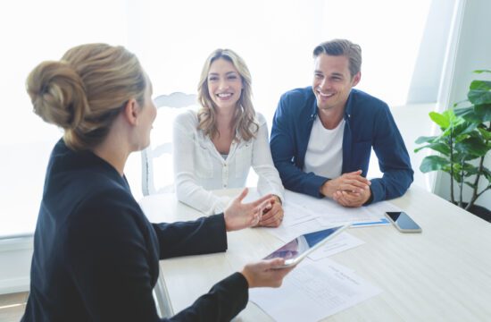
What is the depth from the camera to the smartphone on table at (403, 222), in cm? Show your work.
Edges: (385, 213), (421, 232)
Actual span parallel to the image plane ≈ 14.3 cm
Apparent span = sqrt((421 - 385)^2 + (232 - 213)^2) = 41 px
Focal length ≈ 380 px
Distance from the camera = focal length * actual span / apparent span = 380 * 14.3 / 41 = 132.5 cm
